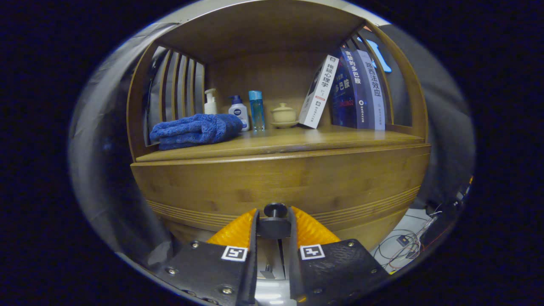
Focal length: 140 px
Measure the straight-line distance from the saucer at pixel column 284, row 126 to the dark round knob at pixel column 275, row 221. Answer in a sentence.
A string stretched from the saucer at pixel column 284, row 126 to the dark round knob at pixel column 275, row 221 would measure 31.8 cm.
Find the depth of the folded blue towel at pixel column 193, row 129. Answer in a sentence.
The camera sees the folded blue towel at pixel column 193, row 129 at a depth of 20.5 cm.
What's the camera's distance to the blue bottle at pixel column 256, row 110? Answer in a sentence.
The blue bottle at pixel column 256, row 110 lies at roughly 39.7 cm from the camera.
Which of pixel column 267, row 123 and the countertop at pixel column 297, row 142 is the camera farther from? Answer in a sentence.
In this photo, of pixel column 267, row 123 and the countertop at pixel column 297, row 142, the more distant one is pixel column 267, row 123.
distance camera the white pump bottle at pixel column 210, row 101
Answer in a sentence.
The picture puts the white pump bottle at pixel column 210, row 101 at a depth of 39.9 cm.
